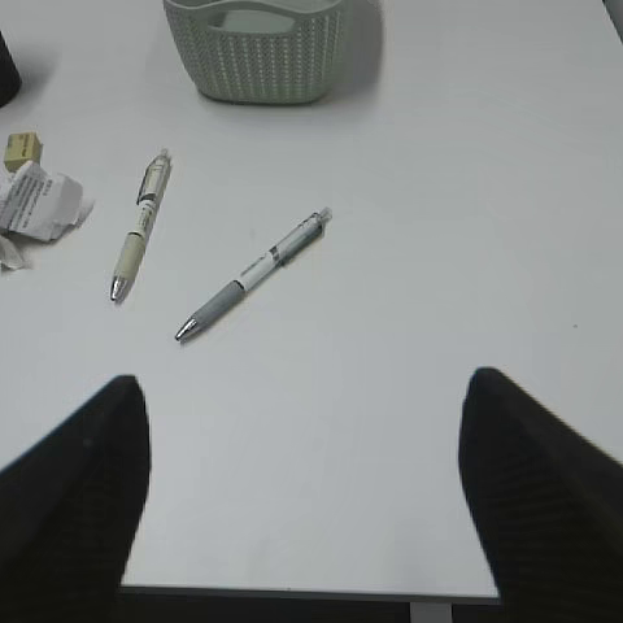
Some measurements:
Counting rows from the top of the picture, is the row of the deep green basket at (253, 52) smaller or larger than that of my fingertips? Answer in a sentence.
The row number is smaller for the deep green basket at (253, 52).
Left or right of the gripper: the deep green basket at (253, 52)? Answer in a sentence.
Aligning the TCP with the deep green basket at (253, 52) requires a shift to the left.
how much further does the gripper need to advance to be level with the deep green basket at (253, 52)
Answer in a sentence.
Looking down the gripper's axis, the fingertips are behind the deep green basket at (253, 52) by 414 mm.
